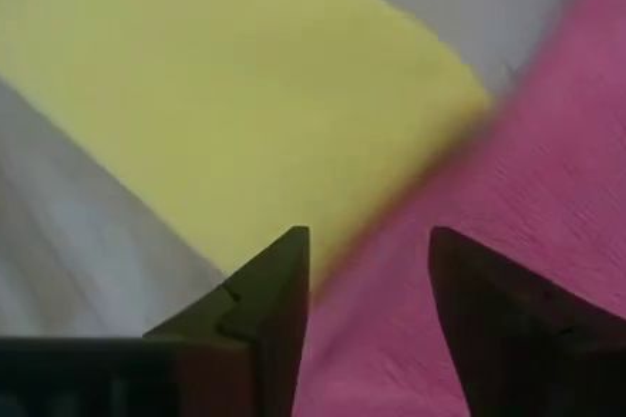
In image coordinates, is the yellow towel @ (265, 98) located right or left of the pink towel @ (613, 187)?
Left.
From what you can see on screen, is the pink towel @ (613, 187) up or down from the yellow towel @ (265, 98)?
Down.
